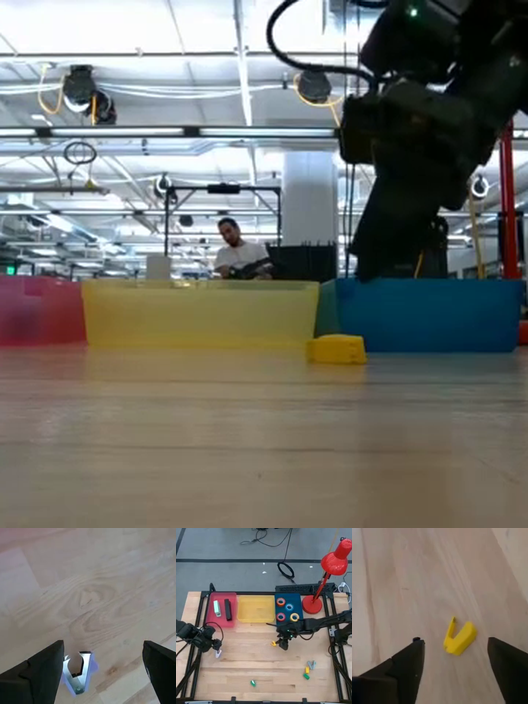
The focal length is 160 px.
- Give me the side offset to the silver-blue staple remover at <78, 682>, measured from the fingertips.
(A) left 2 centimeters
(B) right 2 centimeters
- (A) left 2 centimeters
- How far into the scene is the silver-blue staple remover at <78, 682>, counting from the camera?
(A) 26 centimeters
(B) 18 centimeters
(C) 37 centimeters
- (B) 18 centimeters
